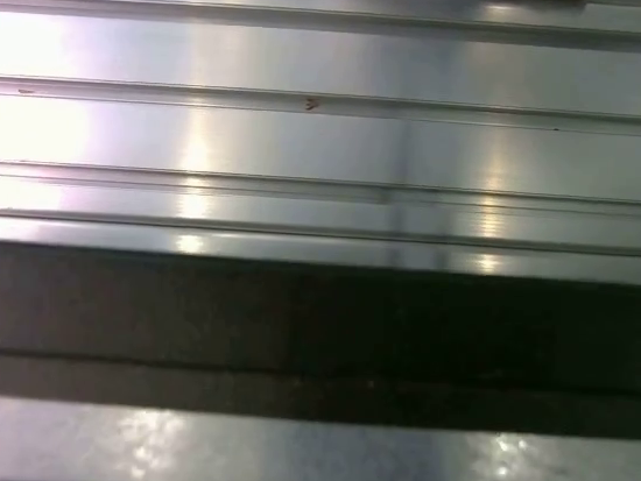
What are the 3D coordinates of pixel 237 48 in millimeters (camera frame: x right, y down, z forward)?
(-39, -90, 213)

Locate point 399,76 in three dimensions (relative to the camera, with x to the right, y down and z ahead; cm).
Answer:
(3.7, -7.7, 21.5)

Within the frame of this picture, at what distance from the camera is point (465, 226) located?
0.217 meters

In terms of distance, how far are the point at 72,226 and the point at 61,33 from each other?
0.297ft

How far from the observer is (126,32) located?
0.698 feet

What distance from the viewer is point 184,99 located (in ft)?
0.704

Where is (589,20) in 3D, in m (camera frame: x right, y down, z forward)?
(0.126, -0.104, 0.216)

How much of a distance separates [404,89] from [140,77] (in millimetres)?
123

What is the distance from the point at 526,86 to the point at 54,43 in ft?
0.726

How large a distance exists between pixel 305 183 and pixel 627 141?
0.502 feet

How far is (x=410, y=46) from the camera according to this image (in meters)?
0.215

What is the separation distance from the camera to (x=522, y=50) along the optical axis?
21.6cm

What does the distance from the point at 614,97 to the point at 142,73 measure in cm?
22.1

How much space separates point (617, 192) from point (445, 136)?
0.278 feet

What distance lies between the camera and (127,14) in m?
0.213

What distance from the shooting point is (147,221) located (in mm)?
215

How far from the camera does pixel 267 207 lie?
216 mm

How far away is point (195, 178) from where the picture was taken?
215 mm
